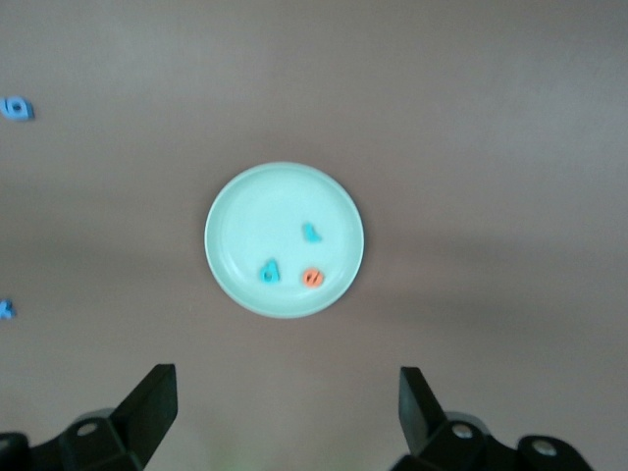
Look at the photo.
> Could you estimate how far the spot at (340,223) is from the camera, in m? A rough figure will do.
0.48 metres
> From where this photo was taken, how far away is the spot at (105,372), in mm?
556 millimetres
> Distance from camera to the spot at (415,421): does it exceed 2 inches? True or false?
true
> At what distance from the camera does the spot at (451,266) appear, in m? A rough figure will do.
0.50 metres
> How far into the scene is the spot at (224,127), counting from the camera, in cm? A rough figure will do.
46 centimetres
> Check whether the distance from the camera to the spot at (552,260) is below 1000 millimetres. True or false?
true
